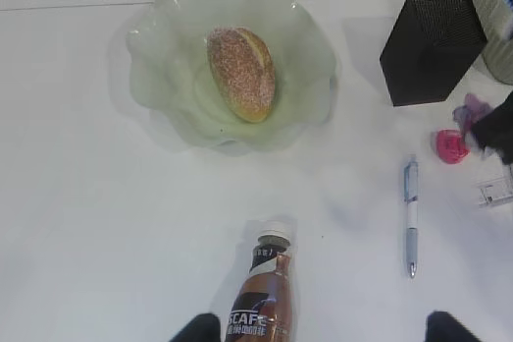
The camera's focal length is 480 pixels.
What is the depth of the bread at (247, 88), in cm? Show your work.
Actual span ≈ 10.1 cm
Edge pixels: (230, 27), (257, 122)
Span in the image = √((257 − 230)² + (122 − 27)²) = 99 px
Distance from the camera = focal length × actual span / span in the image = 480 × 10.1 / 99 = 49.0 cm
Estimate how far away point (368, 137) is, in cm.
57.3
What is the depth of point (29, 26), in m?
0.54
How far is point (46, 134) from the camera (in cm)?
50.3
